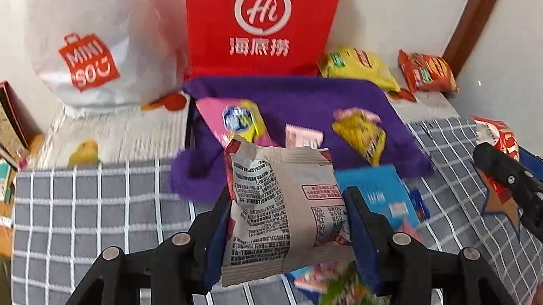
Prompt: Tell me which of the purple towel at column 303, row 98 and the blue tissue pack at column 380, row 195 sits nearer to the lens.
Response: blue tissue pack

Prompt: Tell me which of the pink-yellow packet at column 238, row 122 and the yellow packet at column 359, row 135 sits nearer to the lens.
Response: pink-yellow packet

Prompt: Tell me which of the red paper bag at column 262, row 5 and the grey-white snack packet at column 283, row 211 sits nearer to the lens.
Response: grey-white snack packet

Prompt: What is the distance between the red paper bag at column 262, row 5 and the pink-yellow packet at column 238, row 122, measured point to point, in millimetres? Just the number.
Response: 178

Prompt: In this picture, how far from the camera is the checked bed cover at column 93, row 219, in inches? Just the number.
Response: 8.5

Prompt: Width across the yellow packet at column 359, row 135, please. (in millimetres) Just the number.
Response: 48

